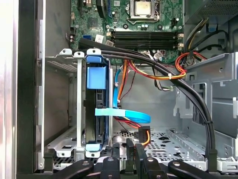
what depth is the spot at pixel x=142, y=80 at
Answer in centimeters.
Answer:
Looks like 33.8 cm.
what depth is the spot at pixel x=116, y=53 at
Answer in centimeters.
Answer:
Looks like 24.9 cm.
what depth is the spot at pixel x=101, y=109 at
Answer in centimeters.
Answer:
Looks like 17.0 cm.
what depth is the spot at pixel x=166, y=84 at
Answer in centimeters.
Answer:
Looks like 33.1 cm.
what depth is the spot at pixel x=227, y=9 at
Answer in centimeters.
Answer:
Looks like 27.5 cm.
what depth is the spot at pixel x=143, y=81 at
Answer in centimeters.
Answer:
Looks like 33.8 cm.
